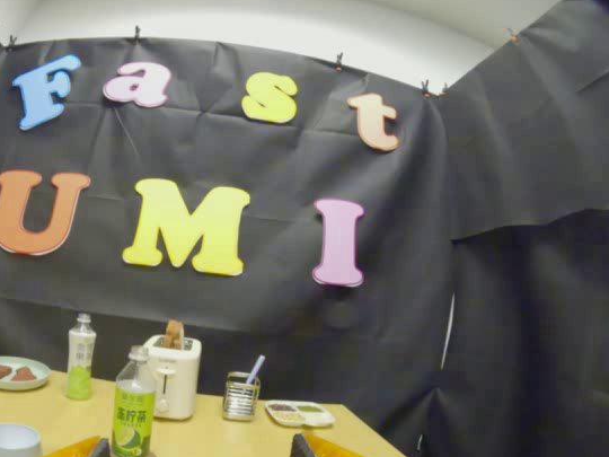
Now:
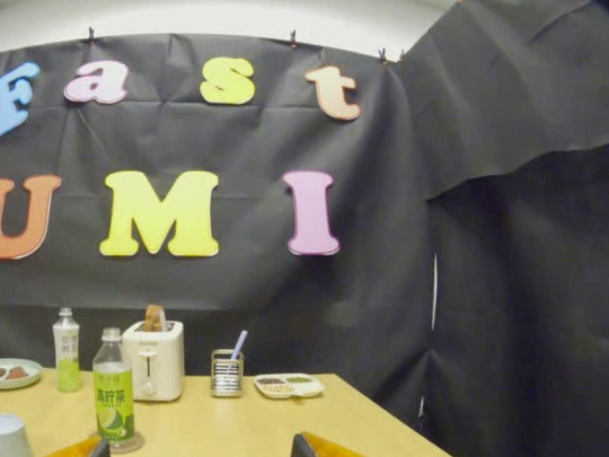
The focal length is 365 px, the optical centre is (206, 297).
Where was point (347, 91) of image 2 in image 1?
[387, 121]
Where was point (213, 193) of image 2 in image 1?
[244, 212]
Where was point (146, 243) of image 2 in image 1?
[170, 255]
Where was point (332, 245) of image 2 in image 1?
[356, 277]
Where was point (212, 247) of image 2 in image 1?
[237, 267]
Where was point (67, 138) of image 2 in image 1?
[101, 137]
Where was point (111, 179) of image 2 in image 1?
[141, 185]
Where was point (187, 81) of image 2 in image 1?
[229, 93]
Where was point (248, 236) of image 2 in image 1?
[274, 259]
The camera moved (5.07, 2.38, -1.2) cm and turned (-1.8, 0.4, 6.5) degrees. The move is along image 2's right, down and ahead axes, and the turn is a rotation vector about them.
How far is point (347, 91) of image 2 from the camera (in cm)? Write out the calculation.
Match in image 1: (387, 121)
Lens distortion: too large to triangulate
Depth ≈ 104.3 cm
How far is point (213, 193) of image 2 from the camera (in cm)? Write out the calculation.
Match in image 1: (244, 212)
Lens distortion: too large to triangulate
Depth ≈ 107.2 cm
